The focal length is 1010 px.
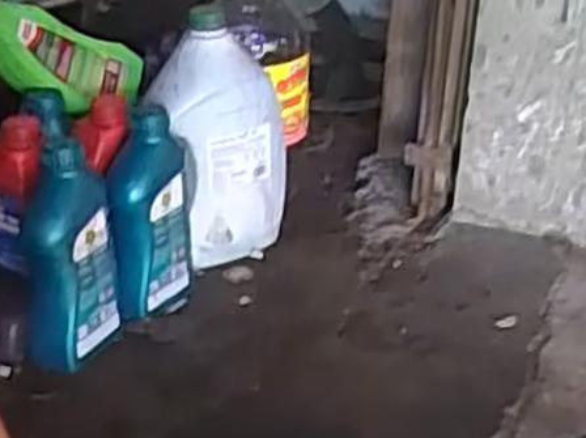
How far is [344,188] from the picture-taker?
4.844 ft

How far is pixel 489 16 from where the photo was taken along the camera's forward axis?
1228 mm

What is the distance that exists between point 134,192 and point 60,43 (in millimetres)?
225

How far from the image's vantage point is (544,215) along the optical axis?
1292 mm

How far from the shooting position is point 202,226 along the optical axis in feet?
4.04

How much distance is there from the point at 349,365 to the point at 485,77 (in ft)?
1.35

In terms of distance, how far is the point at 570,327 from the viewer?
1.13 meters

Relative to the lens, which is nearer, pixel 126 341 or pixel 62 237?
pixel 62 237

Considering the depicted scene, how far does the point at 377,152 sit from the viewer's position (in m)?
1.50

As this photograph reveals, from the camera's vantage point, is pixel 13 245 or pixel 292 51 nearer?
pixel 13 245

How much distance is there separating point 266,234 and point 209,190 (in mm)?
122

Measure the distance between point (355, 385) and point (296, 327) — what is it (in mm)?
141

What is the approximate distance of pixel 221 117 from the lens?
1.18 metres

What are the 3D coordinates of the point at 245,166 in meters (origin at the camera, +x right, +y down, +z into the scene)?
(-0.058, -0.063, 1.217)

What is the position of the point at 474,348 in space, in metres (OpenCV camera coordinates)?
(0.190, 0.136, 1.073)

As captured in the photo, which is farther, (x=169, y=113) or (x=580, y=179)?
(x=580, y=179)

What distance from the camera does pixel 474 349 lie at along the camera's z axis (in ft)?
3.52

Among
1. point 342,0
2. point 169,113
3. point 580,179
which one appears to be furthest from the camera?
point 342,0

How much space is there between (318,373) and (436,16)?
1.690ft

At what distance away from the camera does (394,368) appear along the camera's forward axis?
1.04 m

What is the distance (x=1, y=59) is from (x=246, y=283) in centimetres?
39.5

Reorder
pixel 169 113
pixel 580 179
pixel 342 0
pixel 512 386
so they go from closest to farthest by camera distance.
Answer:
pixel 512 386, pixel 169 113, pixel 580 179, pixel 342 0

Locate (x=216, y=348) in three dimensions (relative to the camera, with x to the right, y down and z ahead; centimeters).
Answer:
(-8.3, 14.1, 109.2)
